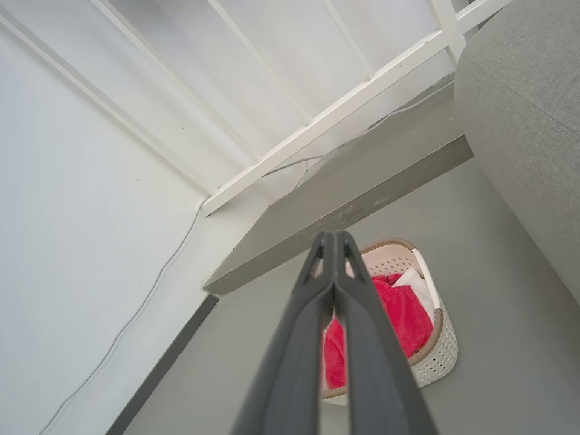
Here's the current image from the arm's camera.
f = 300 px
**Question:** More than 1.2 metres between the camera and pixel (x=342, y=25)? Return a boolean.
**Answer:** False

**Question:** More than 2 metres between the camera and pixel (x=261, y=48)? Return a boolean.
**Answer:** False

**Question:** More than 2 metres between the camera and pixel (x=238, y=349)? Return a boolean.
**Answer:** False

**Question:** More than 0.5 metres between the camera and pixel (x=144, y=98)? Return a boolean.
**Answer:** True

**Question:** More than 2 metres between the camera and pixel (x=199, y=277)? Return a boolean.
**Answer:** False

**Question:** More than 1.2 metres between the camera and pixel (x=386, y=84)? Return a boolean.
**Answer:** False

